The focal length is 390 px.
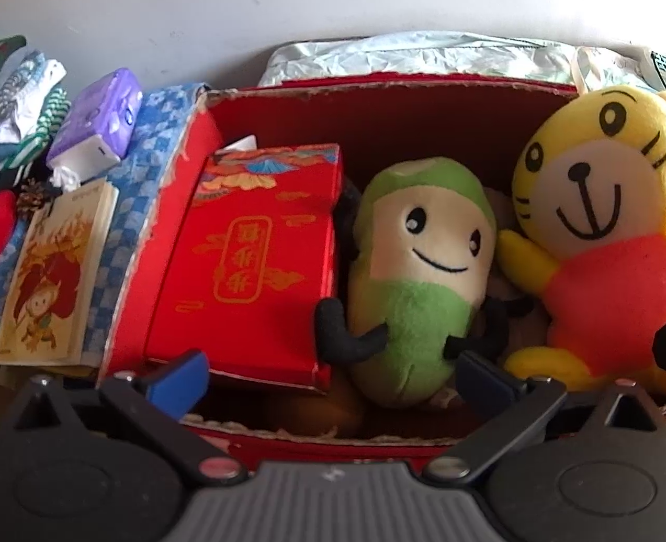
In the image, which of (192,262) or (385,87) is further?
(385,87)

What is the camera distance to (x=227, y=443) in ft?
0.386

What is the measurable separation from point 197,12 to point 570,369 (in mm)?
621

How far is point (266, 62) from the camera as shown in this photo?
21.36 inches

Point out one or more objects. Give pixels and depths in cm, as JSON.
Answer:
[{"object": "book", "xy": [58, 277], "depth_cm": 32.1}, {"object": "flat red gift box", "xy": [251, 256], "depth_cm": 18.0}, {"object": "purple tissue pack", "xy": [100, 120], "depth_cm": 37.8}, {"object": "red cardboard box", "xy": [157, 235], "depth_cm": 17.5}, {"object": "green plush", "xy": [419, 277], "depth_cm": 17.0}, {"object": "yellow tiger plush", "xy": [602, 204], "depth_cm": 15.1}]

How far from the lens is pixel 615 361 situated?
0.488ft

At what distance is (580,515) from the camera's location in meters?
0.043

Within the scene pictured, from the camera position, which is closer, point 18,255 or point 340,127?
point 340,127

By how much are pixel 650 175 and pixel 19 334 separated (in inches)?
20.28

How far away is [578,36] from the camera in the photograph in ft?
1.400

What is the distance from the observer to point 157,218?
17.4 centimetres

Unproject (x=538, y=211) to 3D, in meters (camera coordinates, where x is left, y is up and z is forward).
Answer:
(-0.112, 0.032, 0.189)

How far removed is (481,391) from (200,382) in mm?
90

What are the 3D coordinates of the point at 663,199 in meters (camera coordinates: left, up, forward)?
(-0.153, 0.032, 0.130)

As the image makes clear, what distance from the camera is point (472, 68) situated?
1.359ft

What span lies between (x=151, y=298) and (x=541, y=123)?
0.248 m

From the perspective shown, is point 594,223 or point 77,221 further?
point 77,221

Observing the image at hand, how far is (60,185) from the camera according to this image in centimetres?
39.7
